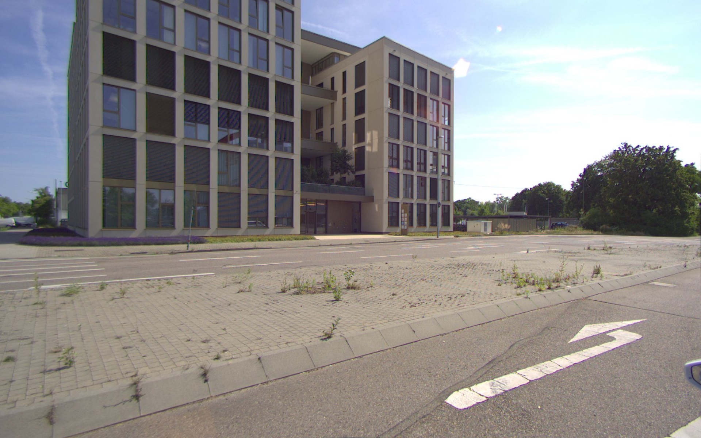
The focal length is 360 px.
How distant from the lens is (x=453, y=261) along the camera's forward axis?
421 inches

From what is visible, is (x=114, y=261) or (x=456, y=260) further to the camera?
(x=114, y=261)

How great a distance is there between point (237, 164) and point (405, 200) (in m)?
19.3

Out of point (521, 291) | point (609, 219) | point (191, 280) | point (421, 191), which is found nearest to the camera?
point (521, 291)

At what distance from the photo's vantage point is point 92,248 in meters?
19.7

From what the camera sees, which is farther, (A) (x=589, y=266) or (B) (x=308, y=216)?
(B) (x=308, y=216)

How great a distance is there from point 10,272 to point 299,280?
27.6 ft

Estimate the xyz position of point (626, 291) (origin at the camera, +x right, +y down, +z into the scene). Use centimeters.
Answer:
(570, 141, 749)

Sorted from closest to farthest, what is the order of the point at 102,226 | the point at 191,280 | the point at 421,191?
the point at 191,280 → the point at 102,226 → the point at 421,191

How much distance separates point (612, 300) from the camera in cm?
671

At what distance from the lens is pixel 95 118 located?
82.8 feet

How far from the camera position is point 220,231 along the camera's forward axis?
30.9 meters

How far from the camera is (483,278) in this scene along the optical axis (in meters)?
7.73

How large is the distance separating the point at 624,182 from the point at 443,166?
34413mm

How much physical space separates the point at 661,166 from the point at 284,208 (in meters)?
59.6

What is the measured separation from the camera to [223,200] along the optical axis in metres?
31.2

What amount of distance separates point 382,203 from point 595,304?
37.5 meters

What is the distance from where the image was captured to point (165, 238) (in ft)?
80.1

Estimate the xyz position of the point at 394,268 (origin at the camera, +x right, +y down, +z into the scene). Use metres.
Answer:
(1.05, 1.15, 9.10)

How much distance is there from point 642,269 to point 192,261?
13.5 metres

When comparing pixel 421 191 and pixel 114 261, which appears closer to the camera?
pixel 114 261

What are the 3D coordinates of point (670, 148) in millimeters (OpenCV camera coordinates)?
(51221, -11374, 58107)

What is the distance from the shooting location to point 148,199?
27.8 metres
